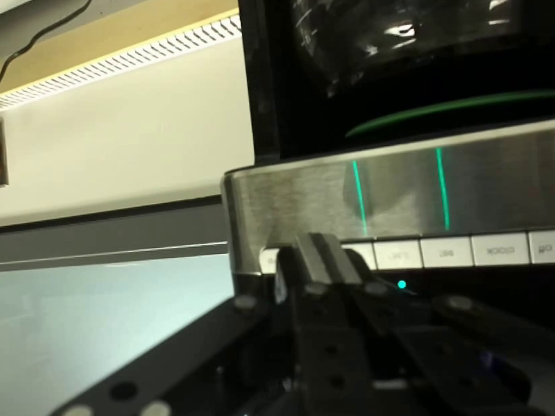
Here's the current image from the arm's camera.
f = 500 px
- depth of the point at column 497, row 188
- 6.8 inches
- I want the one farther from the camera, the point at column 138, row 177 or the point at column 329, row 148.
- The point at column 138, row 177
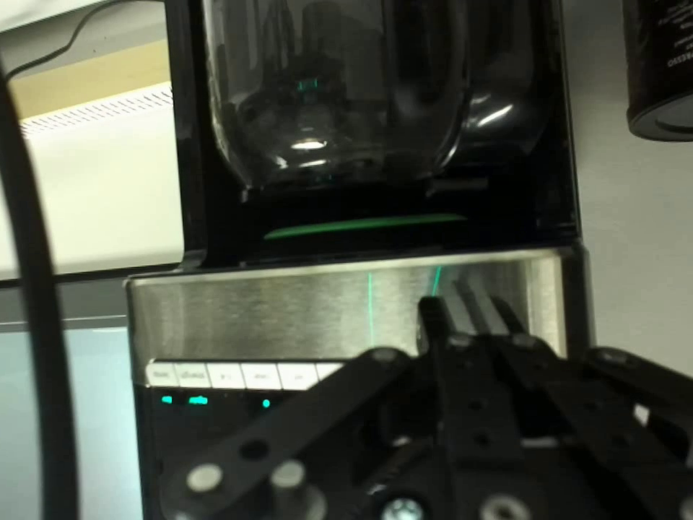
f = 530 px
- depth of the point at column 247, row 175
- 9.8 inches
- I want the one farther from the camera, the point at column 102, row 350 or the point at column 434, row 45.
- The point at column 102, row 350
